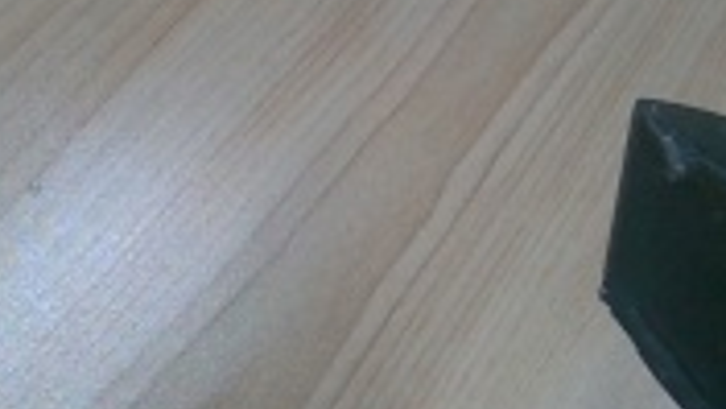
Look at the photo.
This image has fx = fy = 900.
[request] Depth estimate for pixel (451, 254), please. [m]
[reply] 0.180
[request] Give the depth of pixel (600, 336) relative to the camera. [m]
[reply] 0.178
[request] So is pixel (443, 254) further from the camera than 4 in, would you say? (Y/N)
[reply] Y.
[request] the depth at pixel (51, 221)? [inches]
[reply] 6.5
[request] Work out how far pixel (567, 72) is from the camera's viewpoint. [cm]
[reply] 20.5
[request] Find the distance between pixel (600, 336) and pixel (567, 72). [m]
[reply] 0.060
